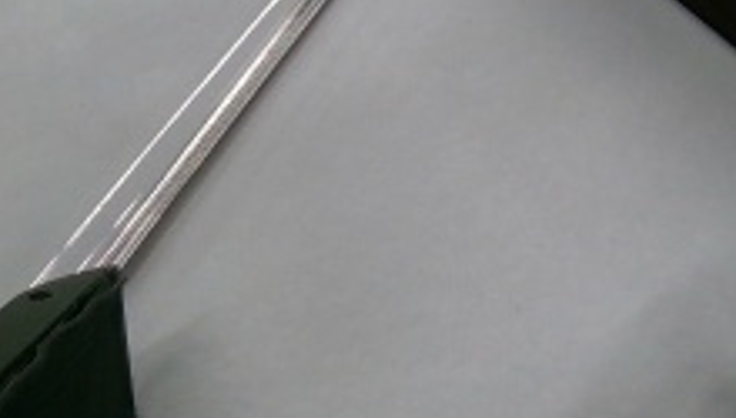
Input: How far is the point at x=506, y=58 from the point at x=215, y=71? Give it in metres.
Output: 0.053m
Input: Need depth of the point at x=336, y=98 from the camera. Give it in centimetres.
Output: 13.0cm
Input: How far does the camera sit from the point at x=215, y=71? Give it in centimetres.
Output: 13.3cm
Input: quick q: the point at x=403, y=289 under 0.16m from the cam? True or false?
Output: true
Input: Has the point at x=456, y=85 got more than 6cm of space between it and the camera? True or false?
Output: true
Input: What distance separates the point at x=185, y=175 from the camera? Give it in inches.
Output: 4.8in
